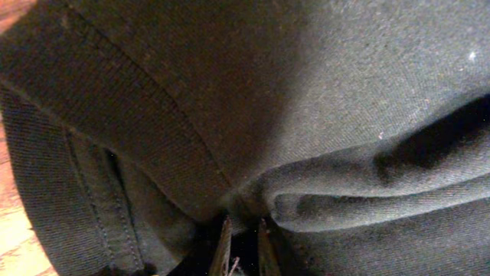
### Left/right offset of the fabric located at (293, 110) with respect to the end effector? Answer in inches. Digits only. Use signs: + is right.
0.6

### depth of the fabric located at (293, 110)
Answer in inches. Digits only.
3.0

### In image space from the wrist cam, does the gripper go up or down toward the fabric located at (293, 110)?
up

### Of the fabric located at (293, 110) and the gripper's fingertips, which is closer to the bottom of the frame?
the gripper's fingertips

